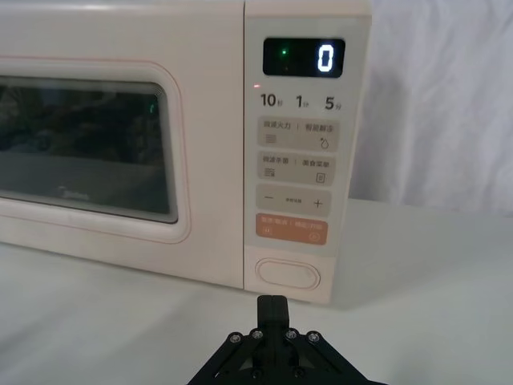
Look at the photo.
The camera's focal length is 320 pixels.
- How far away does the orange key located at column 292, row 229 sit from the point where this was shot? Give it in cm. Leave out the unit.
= 26.4
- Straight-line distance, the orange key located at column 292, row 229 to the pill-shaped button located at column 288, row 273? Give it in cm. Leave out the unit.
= 4.6
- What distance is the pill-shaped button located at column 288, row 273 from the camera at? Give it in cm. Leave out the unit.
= 28.4
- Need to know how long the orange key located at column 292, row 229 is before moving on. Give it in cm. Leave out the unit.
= 5.9
